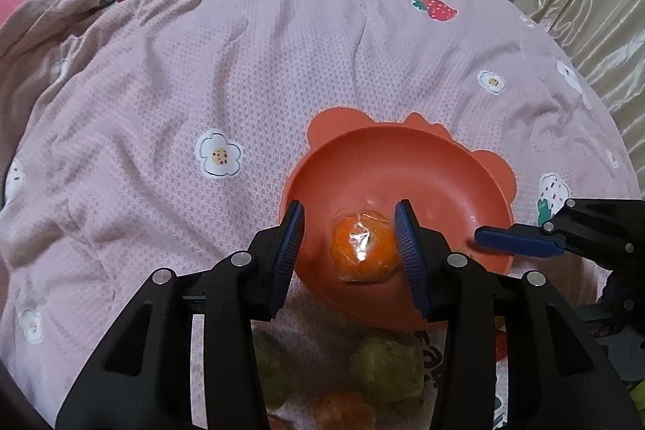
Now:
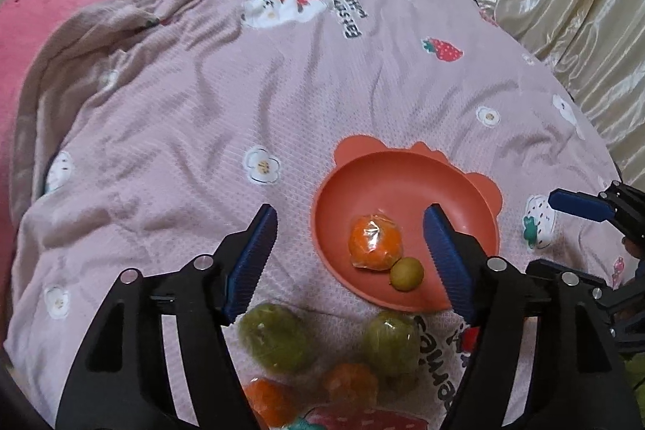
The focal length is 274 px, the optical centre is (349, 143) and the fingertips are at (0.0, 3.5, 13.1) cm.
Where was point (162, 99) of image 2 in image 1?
[109, 84]
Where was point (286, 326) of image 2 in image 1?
[259, 360]
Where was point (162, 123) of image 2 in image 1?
[108, 112]
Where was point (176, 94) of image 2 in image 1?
[123, 75]
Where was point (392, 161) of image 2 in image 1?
[381, 139]
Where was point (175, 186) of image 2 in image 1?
[117, 190]
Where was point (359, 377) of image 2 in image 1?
[353, 408]
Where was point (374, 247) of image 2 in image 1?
[365, 255]
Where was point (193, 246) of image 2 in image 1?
[146, 259]
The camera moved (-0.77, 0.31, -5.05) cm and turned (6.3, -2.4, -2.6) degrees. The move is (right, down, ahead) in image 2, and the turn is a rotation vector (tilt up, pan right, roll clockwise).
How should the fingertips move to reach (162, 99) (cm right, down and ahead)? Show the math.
Match in image 1: (109, 84)
Lens distortion: too large to triangulate
Estimated depth ≈ 22.5 cm
Right of the camera ≈ -18.7 cm
Down from the camera ≈ -4.4 cm
From the fingertips = (right, down, depth) − fingertips = (-18.7, -4.4, 22.5) − (0.0, 3.5, 13.1) = (-18.7, -7.9, 9.4) cm
If I closed now, would that point be between the fingertips? no
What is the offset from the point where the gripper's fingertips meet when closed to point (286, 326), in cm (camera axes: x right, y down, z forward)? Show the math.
Match in image 1: (259, 360)
Lens distortion: too large to triangulate
Estimated depth ≈ 14.0 cm
Right of the camera ≈ -3.9 cm
Down from the camera ≈ 11.4 cm
From the fingertips = (right, down, depth) − fingertips = (-3.9, 11.4, 14.0) − (0.0, 3.5, 13.1) = (-3.9, 7.9, 0.9) cm
If I closed now, would that point be between the fingertips? no
